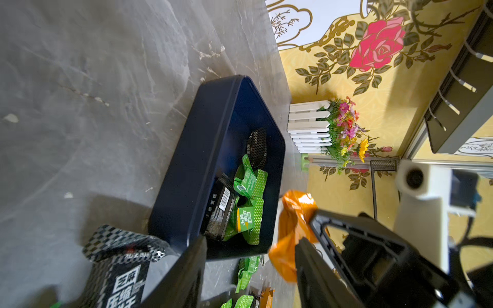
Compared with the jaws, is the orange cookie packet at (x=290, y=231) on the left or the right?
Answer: right
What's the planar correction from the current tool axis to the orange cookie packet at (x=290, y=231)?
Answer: 4.3 cm to the right and 5.9 cm down
